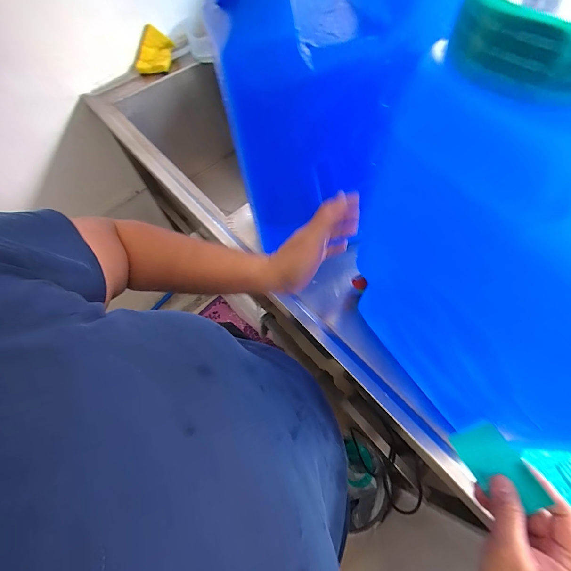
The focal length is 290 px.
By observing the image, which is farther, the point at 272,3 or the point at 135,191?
the point at 135,191

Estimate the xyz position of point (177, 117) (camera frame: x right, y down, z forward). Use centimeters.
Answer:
(-38.0, -59.3, 101.4)

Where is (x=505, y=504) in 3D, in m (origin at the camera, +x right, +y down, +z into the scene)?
(0.198, 0.197, 0.258)

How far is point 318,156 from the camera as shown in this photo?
36.3 centimetres

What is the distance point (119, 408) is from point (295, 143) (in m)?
0.322

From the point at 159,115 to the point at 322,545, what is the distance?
1.182 metres

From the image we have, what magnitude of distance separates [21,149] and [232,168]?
71.0 cm

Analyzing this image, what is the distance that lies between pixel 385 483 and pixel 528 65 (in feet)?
3.487

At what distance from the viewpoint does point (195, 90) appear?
96.9 centimetres

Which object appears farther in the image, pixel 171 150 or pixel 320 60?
pixel 171 150

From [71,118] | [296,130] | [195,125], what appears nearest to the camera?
[296,130]

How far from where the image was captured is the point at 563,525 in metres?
0.243

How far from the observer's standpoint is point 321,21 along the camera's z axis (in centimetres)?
30.2

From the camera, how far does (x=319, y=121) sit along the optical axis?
0.323 m

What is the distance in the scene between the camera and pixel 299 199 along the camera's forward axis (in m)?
0.421

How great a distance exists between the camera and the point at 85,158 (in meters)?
0.960

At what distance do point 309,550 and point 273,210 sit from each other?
38.9 centimetres

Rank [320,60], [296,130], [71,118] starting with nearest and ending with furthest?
[320,60], [296,130], [71,118]

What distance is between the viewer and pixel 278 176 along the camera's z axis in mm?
395

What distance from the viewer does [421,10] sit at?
0.912 ft

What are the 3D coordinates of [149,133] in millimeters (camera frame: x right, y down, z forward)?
(-480, -538, 1014)

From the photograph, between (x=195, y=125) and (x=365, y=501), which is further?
(x=195, y=125)

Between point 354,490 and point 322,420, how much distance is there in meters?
0.760
